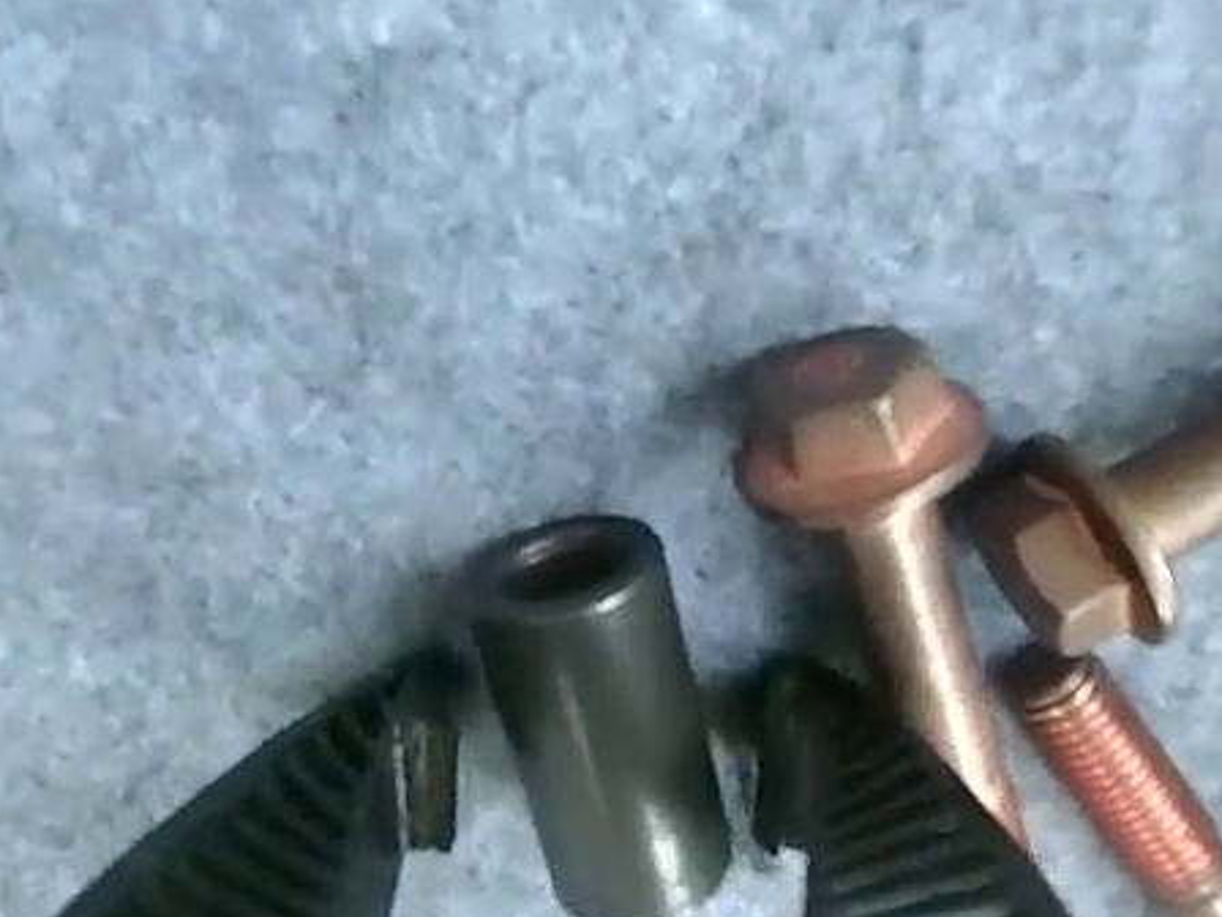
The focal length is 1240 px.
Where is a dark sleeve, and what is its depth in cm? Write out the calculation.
Position in the image: (595, 724)
Edges: (512, 748), (699, 698)
Size in pixels = sqrt((699 - 512)^2 + (748 - 698)^2) = 194 px
Real size: about 1.9 cm
Depth = focal length * real size / size in pixels = 1240 * 1.9 / 194 = 12.1 cm
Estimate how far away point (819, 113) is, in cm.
11.1
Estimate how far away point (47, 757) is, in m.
0.132
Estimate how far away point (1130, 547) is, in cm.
11.6
